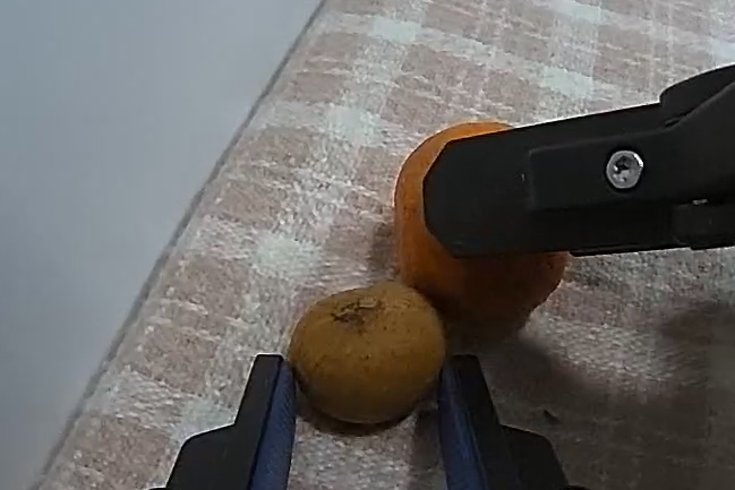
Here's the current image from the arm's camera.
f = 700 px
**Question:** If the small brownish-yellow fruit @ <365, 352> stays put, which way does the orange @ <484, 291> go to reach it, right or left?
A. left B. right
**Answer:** A

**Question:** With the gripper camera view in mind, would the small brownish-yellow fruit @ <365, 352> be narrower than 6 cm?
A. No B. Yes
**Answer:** B

